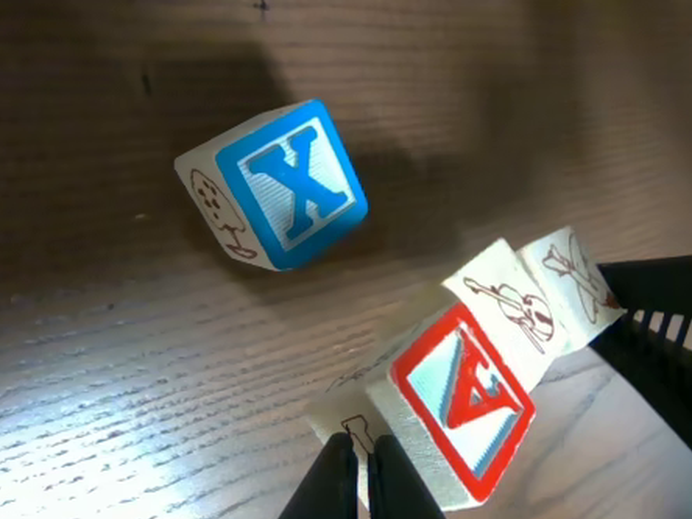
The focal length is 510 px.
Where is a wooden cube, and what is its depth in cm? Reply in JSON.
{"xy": [287, 184], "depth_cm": 11.3}
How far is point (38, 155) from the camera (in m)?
0.110
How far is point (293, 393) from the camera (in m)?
0.156
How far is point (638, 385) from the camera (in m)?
0.146
